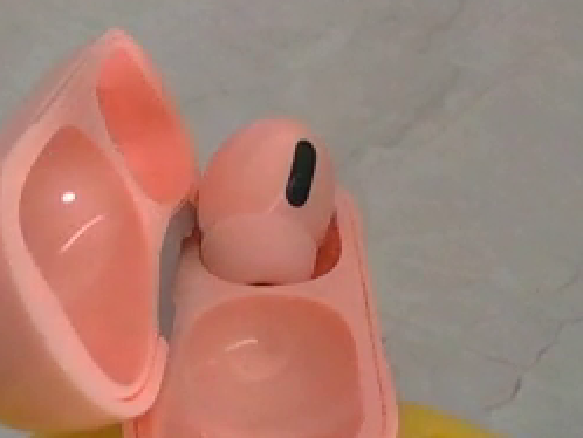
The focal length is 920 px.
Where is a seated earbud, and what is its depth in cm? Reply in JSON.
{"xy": [265, 202], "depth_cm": 9.3}
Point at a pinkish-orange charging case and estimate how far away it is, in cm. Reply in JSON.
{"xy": [261, 420], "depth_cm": 7.2}
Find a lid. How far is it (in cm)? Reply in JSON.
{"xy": [47, 300], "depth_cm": 6.1}
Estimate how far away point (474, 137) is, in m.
0.467
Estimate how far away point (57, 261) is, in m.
0.072
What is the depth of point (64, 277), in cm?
7.1
